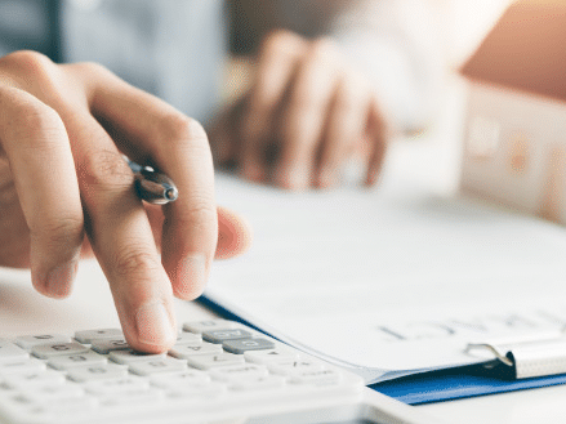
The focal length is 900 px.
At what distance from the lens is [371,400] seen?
1.10 ft

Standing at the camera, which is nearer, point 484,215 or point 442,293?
point 442,293

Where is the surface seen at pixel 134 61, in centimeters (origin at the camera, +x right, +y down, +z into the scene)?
(-20, -20, 123)

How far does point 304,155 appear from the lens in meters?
0.86

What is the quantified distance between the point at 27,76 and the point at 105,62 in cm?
71

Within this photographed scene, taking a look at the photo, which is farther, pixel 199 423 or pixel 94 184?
pixel 94 184

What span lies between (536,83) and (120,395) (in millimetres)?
566

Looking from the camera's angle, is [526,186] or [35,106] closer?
[35,106]

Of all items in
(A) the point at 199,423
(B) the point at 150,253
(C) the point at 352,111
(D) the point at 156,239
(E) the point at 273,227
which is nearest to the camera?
(A) the point at 199,423

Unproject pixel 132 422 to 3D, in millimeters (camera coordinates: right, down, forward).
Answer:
(-50, 70, 303)

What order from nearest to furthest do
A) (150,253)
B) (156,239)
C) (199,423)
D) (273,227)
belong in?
(199,423) < (150,253) < (156,239) < (273,227)

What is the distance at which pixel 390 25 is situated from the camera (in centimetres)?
125

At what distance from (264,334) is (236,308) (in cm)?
5

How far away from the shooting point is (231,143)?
928mm

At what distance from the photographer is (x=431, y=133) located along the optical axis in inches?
56.3

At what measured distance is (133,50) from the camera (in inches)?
48.3

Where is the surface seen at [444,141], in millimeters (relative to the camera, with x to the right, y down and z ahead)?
(228, -100, 1259)

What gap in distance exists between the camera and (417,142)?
1.25 meters

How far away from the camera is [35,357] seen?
361mm

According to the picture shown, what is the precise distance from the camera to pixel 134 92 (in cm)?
52

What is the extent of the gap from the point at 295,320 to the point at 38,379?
0.56 feet

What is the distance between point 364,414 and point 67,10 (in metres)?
0.90

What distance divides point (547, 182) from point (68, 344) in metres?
0.52
